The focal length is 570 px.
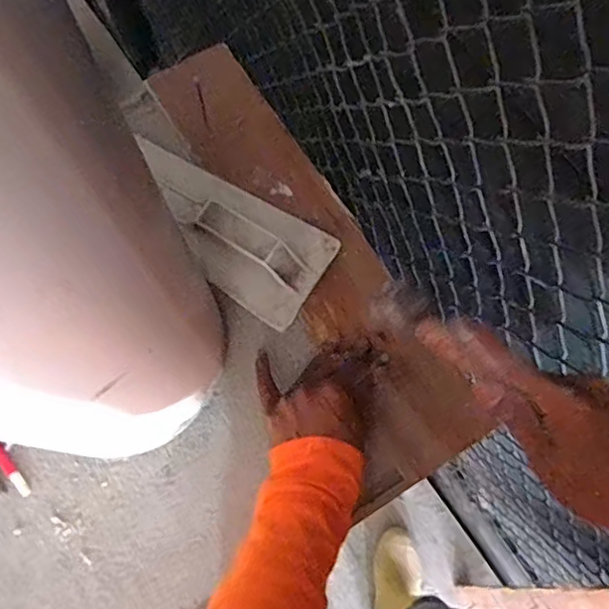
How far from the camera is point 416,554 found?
1273mm

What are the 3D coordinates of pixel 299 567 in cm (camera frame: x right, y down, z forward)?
(-0.4, 18.8, 40.9)

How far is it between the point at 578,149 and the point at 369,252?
22.4 cm

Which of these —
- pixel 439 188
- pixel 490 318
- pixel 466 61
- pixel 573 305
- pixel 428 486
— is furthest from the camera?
pixel 428 486

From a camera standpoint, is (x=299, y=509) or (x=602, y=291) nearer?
(x=299, y=509)

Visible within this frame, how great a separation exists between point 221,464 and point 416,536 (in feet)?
2.91

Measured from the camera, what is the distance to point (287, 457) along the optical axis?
1.626 feet

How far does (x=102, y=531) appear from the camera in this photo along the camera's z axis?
21.27 inches

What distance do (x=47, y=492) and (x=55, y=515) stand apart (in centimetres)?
2.3

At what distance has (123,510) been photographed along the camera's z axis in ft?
1.79

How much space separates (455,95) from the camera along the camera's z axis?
56.5 cm

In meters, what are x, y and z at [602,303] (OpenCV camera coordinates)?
(0.280, -0.001, 0.539)

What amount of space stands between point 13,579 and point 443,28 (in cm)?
64.3

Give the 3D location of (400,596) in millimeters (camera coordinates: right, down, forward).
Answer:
(202, 617, 1210)

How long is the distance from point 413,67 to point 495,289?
11.29 inches

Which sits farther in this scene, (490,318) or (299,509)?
(490,318)

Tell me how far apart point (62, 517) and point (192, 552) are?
129 mm

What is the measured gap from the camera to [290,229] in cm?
60.4

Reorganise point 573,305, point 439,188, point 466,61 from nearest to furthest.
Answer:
point 466,61
point 573,305
point 439,188

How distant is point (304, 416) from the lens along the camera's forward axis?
0.51m

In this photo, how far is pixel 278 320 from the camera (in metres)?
0.59

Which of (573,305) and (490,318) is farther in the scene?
(490,318)

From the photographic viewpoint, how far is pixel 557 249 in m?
0.56
